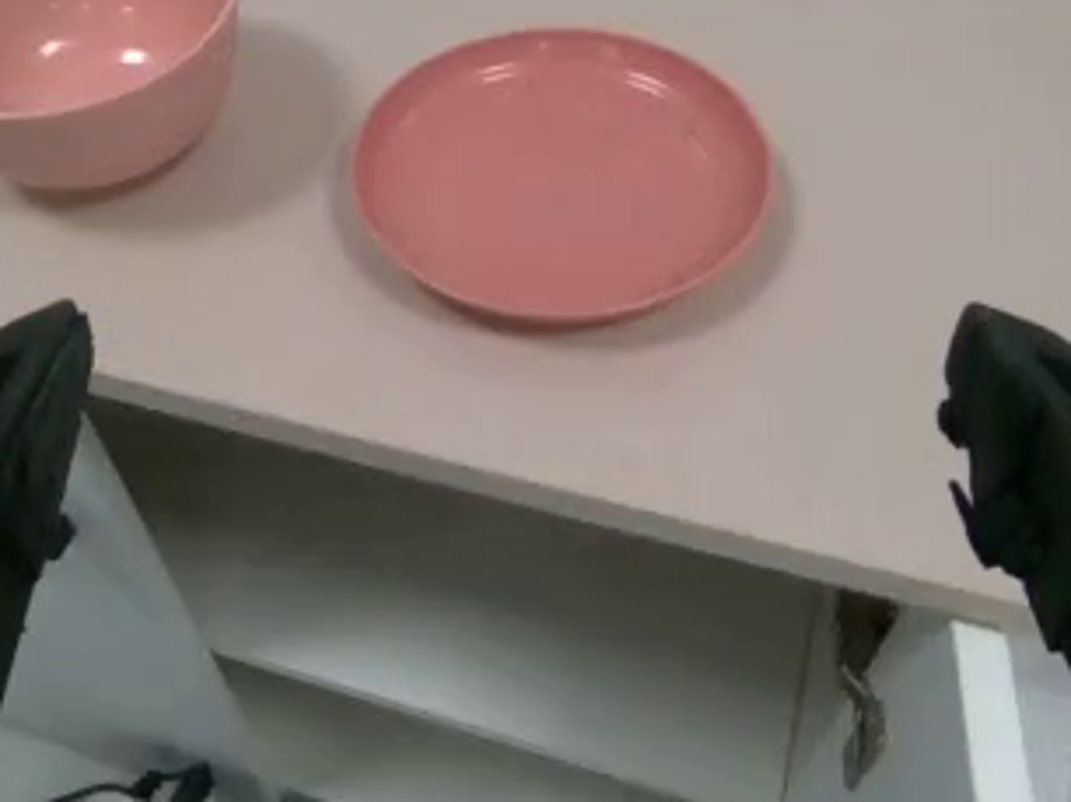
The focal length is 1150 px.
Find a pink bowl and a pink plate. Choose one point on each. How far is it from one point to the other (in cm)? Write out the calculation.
Pink bowl: at (61, 43), depth ≈ 52.2 cm
Pink plate: at (565, 169), depth ≈ 48.4 cm
Offset across the image ≈ 23.5 cm
Depth offset = 52.2 - 48.4 = 3.8 cm
Total distance = √(offset across the image² + depth offset²) = √(23.5² + 3.8²) = 23.8 cm
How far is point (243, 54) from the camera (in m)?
0.545
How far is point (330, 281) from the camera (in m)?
0.451
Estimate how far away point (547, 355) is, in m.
0.422
